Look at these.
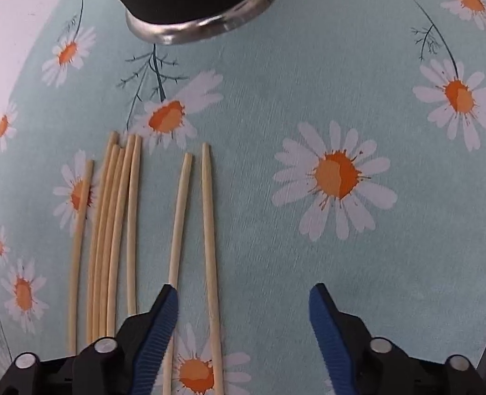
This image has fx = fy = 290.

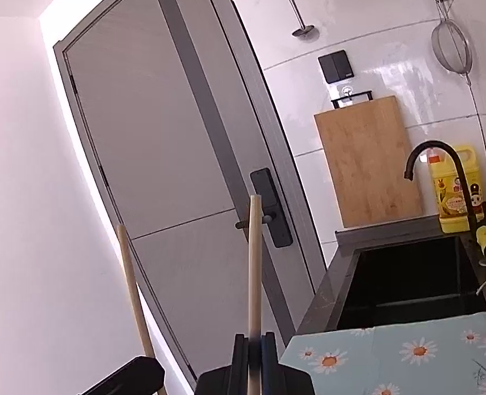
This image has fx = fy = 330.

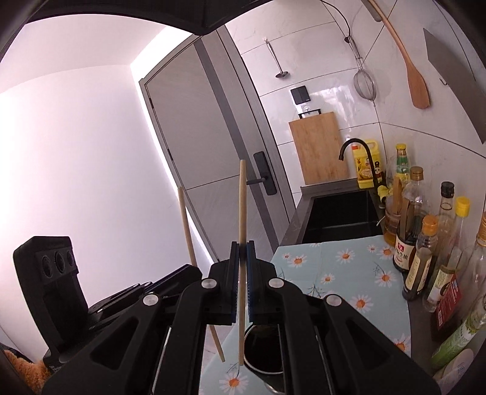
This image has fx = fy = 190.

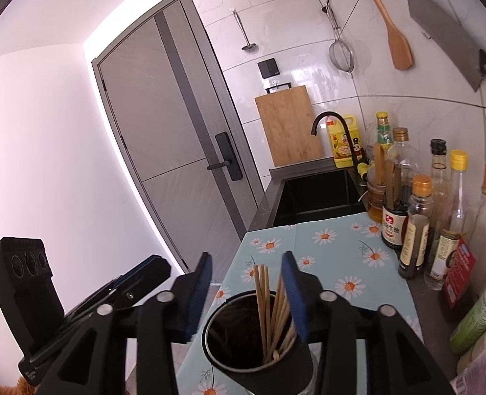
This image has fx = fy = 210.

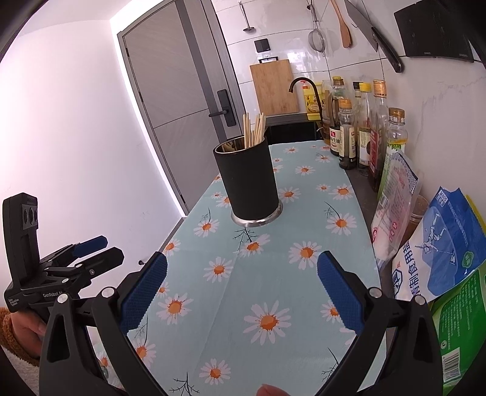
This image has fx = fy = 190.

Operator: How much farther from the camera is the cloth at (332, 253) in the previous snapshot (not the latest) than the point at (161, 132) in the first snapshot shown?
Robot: 287 mm
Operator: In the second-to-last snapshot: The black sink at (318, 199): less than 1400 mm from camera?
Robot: yes
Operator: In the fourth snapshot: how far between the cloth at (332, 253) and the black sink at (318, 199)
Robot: 563 mm
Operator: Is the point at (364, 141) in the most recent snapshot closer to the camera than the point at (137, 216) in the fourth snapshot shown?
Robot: yes
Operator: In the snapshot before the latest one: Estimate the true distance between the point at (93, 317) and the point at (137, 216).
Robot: 1587 mm
